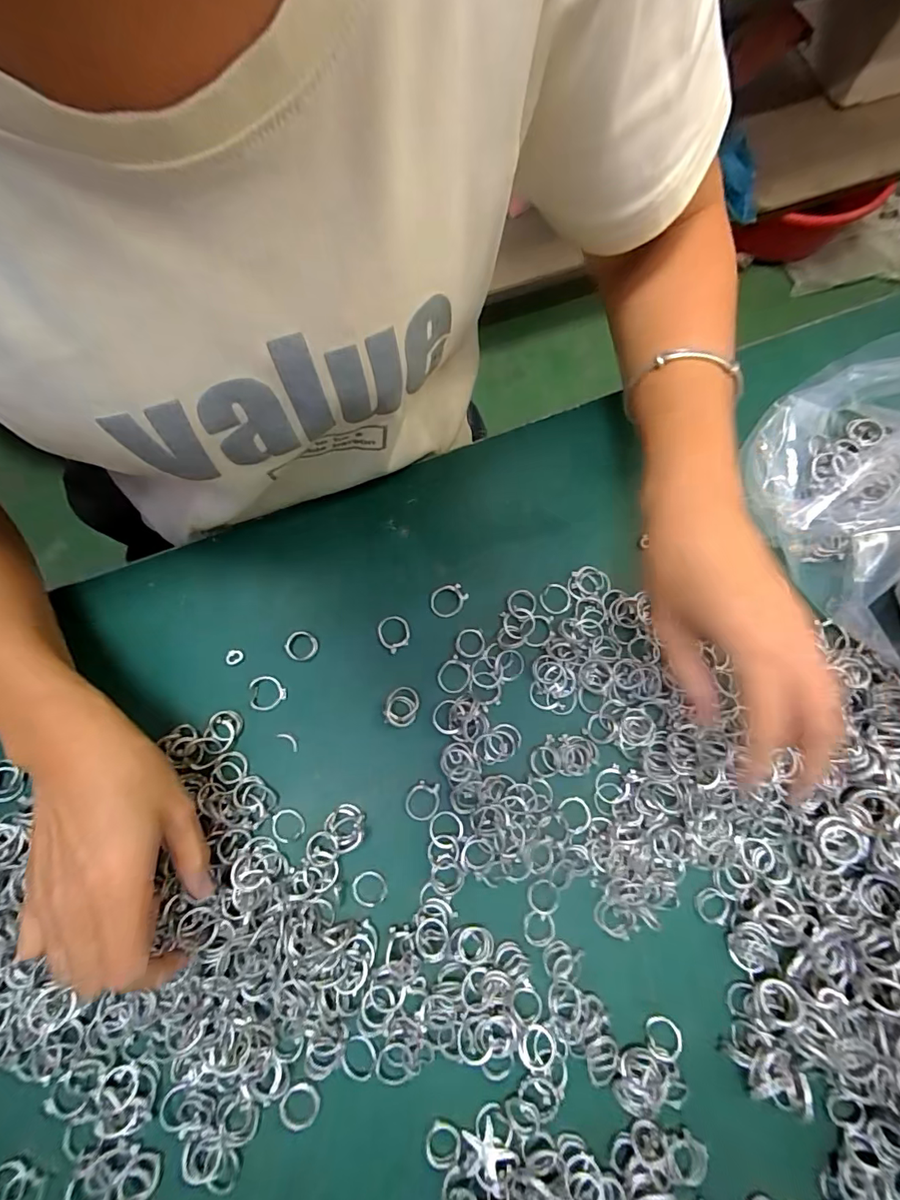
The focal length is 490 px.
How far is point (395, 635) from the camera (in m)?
0.331
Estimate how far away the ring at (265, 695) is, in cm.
32.1
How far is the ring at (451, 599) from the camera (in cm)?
33.8
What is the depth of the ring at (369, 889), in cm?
30.4
